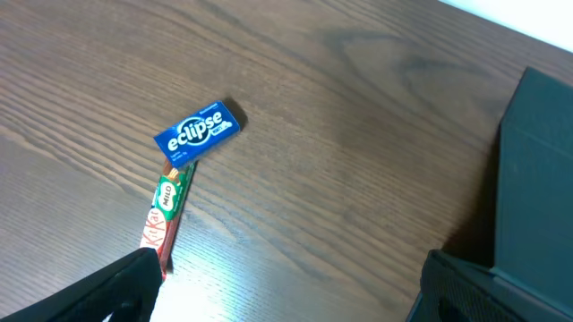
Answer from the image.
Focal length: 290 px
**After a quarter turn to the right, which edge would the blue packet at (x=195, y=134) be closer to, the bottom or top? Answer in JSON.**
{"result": "top"}

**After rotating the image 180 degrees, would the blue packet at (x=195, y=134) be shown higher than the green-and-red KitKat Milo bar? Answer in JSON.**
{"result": "no"}

